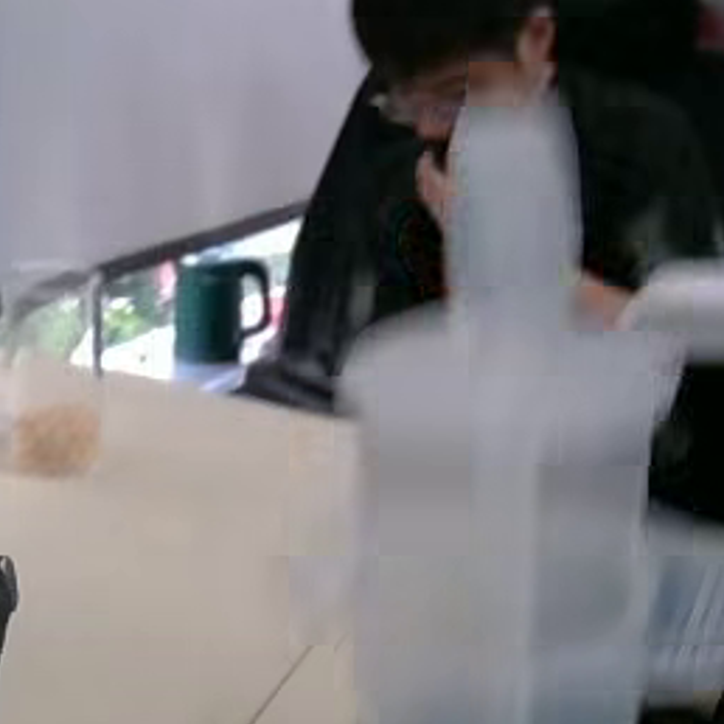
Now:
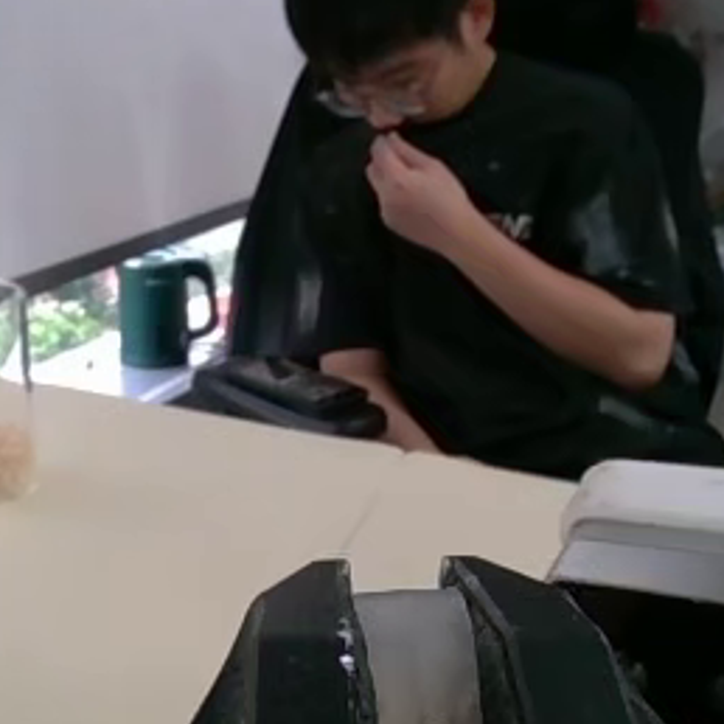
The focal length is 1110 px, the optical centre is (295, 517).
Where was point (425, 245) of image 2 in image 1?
hidden
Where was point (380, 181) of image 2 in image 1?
[432, 189]
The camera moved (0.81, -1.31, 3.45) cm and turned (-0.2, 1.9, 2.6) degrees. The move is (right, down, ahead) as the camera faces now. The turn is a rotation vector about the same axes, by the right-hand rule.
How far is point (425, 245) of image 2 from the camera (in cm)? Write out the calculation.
Same point in image 1: hidden, so can't triangulate
Estimated depth ≈ 107.9 cm
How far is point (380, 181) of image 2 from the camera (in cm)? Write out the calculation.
Same point in image 1: (432, 189)
Lens distortion: small
Without the rotation = (432, 189) rotated by (0.2, -1.9, -2.6) degrees = (380, 181)
Disparity in x = 380 − 380 = 0 px, too small to triangulate
Estimated depth ≈ 107.7 cm
